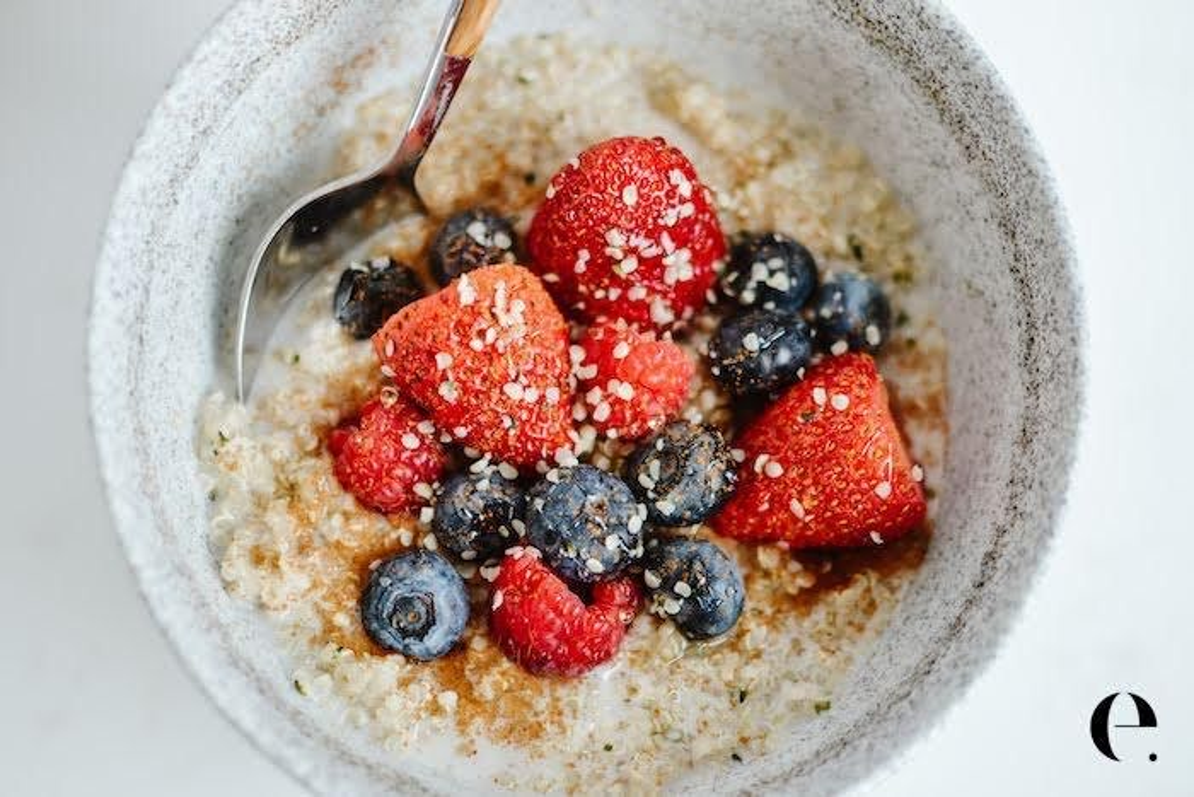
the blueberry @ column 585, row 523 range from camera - 262 mm
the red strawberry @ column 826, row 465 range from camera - 269 mm
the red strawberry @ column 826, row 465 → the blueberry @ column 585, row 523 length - 34 mm
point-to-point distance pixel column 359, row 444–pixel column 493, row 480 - 19 mm
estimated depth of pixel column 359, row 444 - 269 mm
